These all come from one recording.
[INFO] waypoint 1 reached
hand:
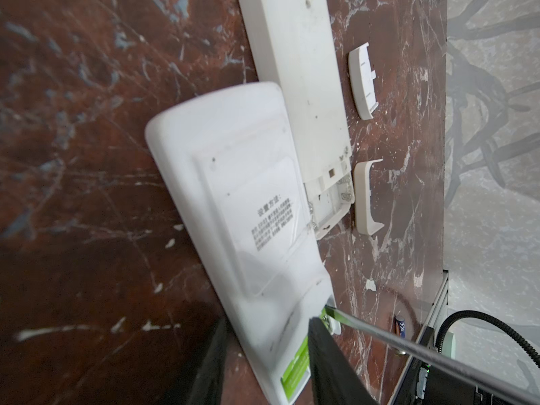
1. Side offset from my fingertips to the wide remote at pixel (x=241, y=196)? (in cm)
0.8 centimetres to the left.
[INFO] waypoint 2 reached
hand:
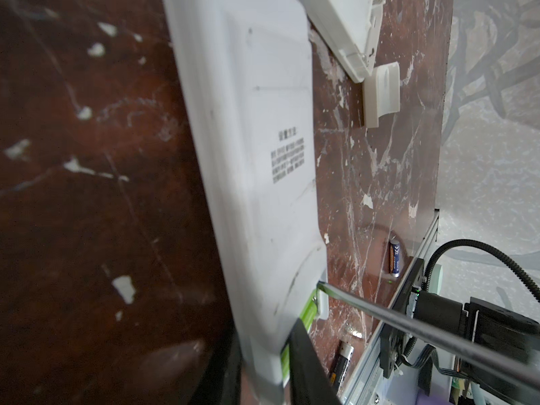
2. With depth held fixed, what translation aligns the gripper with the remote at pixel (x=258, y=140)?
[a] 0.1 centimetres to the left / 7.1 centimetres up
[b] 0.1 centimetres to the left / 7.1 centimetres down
a
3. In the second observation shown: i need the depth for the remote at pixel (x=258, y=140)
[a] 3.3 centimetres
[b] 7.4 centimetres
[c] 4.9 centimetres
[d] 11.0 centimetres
b
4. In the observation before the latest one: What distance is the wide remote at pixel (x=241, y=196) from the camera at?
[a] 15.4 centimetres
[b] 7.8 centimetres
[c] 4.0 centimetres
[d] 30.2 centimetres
b
